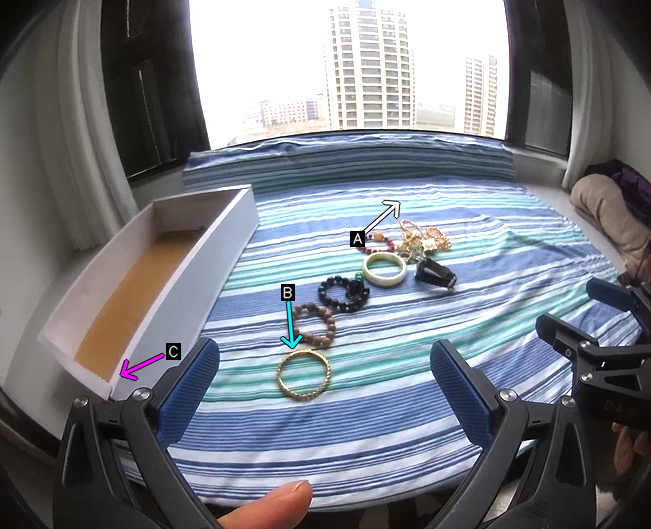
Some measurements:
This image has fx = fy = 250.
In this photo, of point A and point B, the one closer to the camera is point B.
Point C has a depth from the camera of 188 millimeters.
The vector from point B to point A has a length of 464 millimeters.
